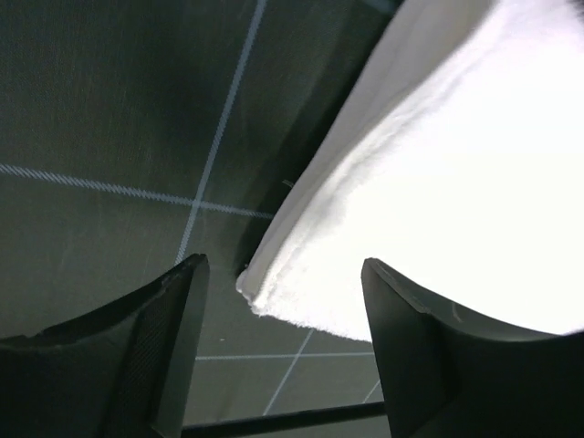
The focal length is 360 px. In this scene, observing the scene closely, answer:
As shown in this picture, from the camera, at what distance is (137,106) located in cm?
13.8

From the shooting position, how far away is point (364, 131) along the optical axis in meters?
0.14

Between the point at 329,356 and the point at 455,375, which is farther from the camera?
the point at 329,356

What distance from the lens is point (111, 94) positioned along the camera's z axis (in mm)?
133

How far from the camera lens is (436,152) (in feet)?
0.55

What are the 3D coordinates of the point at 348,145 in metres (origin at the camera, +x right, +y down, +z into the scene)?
(0.023, -0.031, 0.148)

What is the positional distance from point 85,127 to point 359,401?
31.8 centimetres

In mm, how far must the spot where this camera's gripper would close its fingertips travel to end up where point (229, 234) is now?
47

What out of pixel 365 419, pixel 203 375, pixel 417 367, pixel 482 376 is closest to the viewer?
pixel 482 376

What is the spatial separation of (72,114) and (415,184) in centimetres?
15.1

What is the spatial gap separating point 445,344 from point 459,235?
158 mm

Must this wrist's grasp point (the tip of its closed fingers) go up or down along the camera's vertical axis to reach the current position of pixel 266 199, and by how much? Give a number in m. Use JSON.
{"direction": "up", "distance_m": 0.029}

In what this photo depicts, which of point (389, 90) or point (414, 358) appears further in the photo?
point (389, 90)

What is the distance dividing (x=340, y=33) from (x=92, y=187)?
0.12 m

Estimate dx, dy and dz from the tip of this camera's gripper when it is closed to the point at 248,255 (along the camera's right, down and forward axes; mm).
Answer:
(-21, 1, 47)

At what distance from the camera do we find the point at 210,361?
23.1 centimetres

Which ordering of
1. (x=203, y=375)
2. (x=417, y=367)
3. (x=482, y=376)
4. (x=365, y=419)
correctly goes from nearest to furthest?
(x=482, y=376), (x=417, y=367), (x=203, y=375), (x=365, y=419)

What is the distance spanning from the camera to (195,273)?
0.13 meters

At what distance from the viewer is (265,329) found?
0.766 ft

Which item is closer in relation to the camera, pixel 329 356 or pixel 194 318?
pixel 194 318

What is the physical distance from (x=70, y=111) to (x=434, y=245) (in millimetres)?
191

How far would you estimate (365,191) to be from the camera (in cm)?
16.5

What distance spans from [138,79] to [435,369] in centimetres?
13.6

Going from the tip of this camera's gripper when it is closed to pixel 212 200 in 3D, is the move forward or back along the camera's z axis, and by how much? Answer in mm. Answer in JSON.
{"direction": "forward", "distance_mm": 21}

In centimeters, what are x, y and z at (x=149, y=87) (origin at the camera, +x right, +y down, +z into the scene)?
(-5.5, -5.1, 13.6)

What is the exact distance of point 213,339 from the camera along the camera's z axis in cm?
22.1

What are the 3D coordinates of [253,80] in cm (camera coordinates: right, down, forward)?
(-1.6, -5.8, 14.8)
